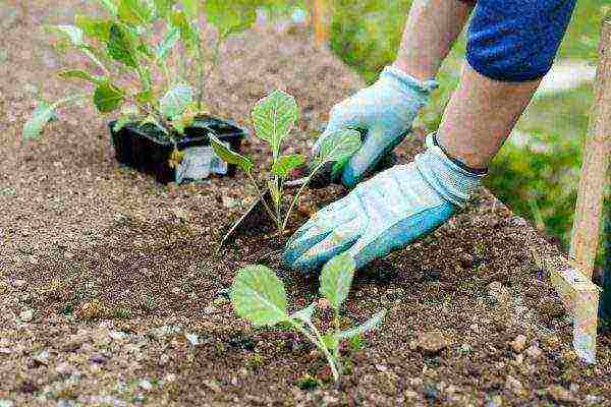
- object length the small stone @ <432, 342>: 0.1 feet
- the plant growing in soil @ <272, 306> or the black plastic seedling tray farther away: the black plastic seedling tray
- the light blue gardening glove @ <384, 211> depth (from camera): 4.1 feet
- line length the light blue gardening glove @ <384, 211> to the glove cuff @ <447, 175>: 0.2 feet
